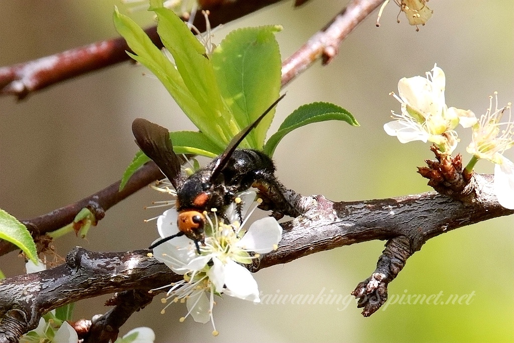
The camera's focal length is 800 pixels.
Question: Is the point at <138, 283> in excess of 20 cm from the lens? (yes/no)
Answer: No.

Question: Can you tell how far the point at <59, 282> is from the camera?
Answer: 13.9 cm.

Question: What's the camera's distance to the black wasp seen at <211, 177>?
Answer: 14.9 cm.

Question: At what distance from the camera does the white plum blossom seen at <216, 257> appear?
Answer: 14.2 cm.

Question: Under 10 cm from the camera, the young green leaf seen at <166, 74>? (yes/no)
Answer: No.

Question: Tell me the distance between the point at <484, 134> and the young green leaf seen at <166, 74>.
Answer: 6.4 cm.

Question: How far into the scene is the point at <484, 134>, counting from the camera?
Answer: 15.8 cm.

Question: What is the distance between the camera and the point at <192, 235>?
Answer: 14.5 cm.

